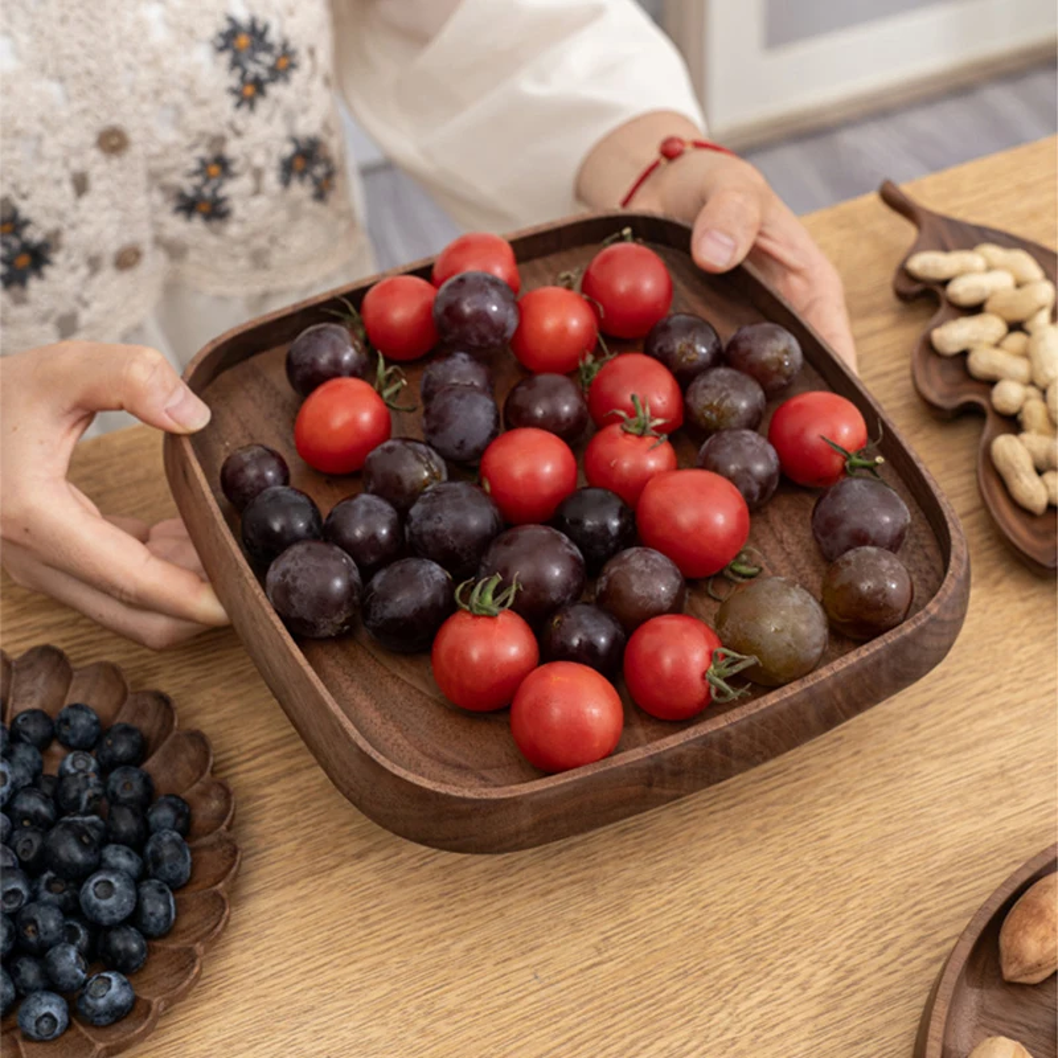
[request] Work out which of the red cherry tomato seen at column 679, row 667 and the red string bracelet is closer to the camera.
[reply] red cherry tomato
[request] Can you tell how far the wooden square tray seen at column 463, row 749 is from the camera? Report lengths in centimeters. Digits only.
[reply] 56.7
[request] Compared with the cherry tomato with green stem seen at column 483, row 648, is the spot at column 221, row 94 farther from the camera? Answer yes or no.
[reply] yes
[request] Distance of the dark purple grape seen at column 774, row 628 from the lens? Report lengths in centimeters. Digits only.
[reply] 56.2
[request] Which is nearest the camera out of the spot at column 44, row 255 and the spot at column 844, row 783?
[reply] spot at column 844, row 783
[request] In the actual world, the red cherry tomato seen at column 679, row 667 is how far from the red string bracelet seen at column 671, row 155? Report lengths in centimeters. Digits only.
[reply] 30.7
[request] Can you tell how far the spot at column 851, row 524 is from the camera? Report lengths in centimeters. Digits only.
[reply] 59.7
